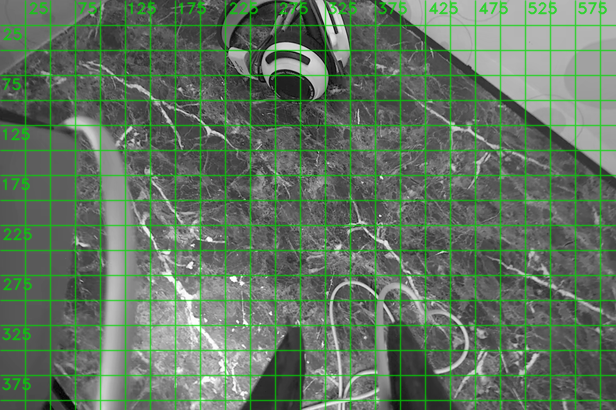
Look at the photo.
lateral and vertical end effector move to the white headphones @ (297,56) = 2.5 in to the left, 2.7 in up
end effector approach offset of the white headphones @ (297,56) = 13.0 in
